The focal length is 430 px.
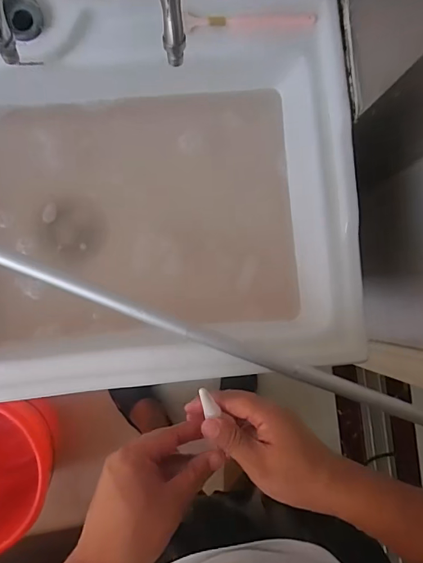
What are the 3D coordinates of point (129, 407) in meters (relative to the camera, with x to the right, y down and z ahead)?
(-0.250, 0.385, 1.312)

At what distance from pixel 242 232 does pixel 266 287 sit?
94 mm

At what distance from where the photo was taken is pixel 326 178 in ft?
1.941

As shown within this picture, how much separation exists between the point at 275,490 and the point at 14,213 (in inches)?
20.74

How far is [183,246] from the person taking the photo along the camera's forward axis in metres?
0.667

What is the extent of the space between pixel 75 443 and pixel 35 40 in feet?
3.364

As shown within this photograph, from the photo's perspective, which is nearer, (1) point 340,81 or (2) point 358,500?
(2) point 358,500

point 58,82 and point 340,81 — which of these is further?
point 58,82

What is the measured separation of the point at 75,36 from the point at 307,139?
34.0 centimetres

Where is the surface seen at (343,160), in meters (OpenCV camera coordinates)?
(0.181, -0.165, 0.587)

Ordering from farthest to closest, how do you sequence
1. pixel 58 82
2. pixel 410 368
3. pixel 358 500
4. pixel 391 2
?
1. pixel 410 368
2. pixel 58 82
3. pixel 391 2
4. pixel 358 500

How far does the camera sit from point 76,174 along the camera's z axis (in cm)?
63.5

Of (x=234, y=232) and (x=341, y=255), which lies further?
(x=234, y=232)

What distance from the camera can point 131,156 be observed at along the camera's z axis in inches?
25.47

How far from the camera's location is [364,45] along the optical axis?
1.853 feet

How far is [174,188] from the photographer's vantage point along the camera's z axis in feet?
2.186

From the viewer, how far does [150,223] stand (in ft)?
2.159

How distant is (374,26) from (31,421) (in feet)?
3.333

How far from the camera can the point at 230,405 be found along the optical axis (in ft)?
1.297

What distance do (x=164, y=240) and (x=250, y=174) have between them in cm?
17.1

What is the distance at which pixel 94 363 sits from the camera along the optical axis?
1.959ft

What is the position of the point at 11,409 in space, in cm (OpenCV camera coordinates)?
(-44.4, 28.5, 95.5)

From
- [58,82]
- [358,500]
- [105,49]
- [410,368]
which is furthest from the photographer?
[410,368]
